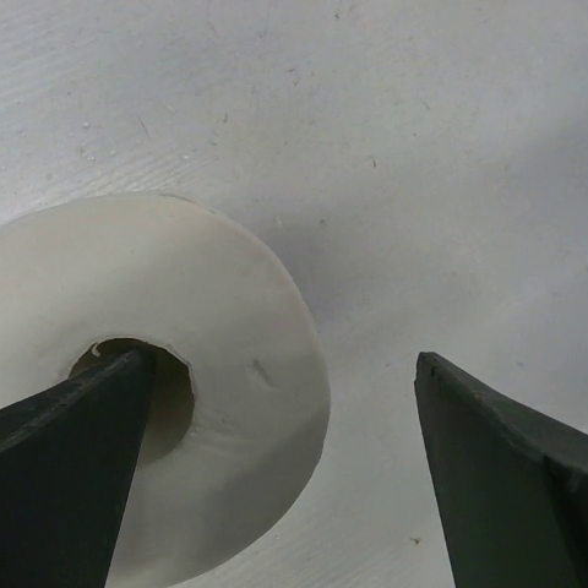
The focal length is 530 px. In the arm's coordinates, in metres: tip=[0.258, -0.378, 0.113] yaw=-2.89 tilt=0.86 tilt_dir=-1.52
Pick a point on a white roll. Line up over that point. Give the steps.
White roll: at (128, 266)
Where the gripper would land: (281, 360)
Error right in the image ~ -0.042 m
Error up in the image ~ 0.026 m
Image right, in the arm's axes = (cos(yaw), sin(yaw)) = (cos(-2.89), sin(-2.89)) = (-0.969, -0.249)
Image up, in the arm's axes = (-sin(yaw), cos(yaw)) = (0.249, -0.969)
Move = error right * image right + error up * image up = -0.042 * (-0.969, -0.249) + 0.026 * (0.249, -0.969) = (0.047, -0.015) m
New position = tip + move = (0.258, -0.378) + (0.047, -0.015) = (0.305, -0.393) m
Length of the move = sqrt(0.047**2 + (-0.015)**2) = 0.049 m
Already lined up (within 0.02 m)? 0.049 >= 0.02, so no
